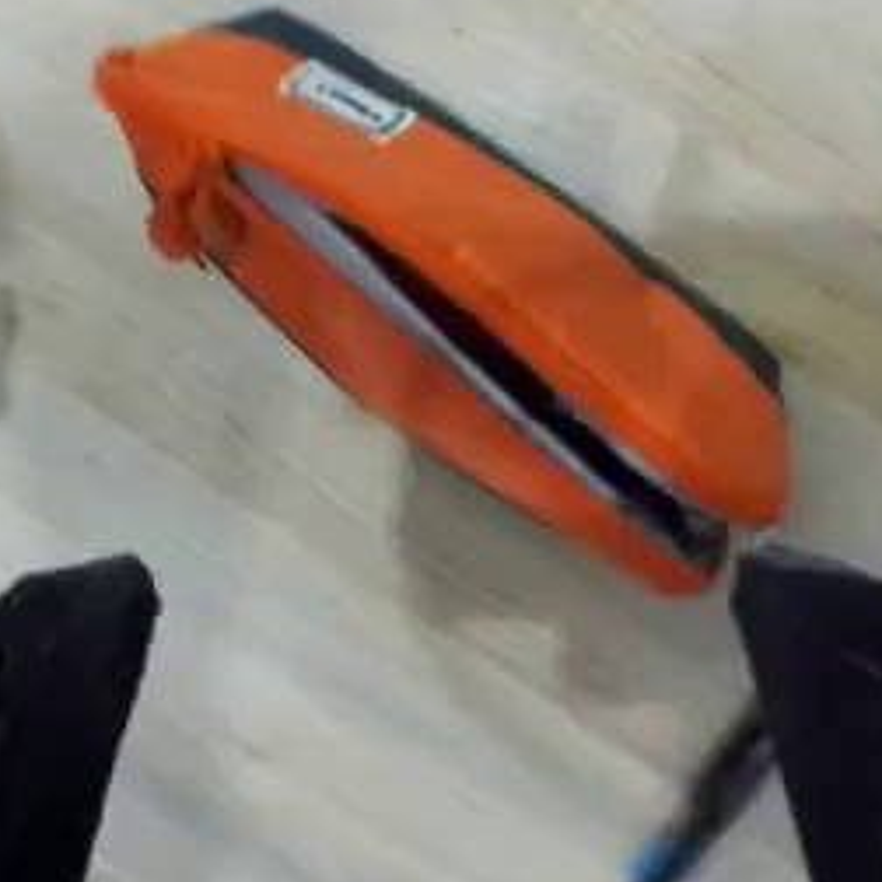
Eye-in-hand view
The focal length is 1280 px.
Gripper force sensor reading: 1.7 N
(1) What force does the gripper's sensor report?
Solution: 1.7 N
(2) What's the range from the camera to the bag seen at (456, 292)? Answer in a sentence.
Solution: In this image, the depth of the bag seen at (456, 292) is roughly 0.321 meters.
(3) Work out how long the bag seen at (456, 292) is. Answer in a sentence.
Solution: The physical length of the bag seen at (456, 292) comes to roughly 0.226 meters.
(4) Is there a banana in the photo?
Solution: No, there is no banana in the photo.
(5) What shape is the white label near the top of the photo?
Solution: The label is a small rectangle.
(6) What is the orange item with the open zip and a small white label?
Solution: A pencil case
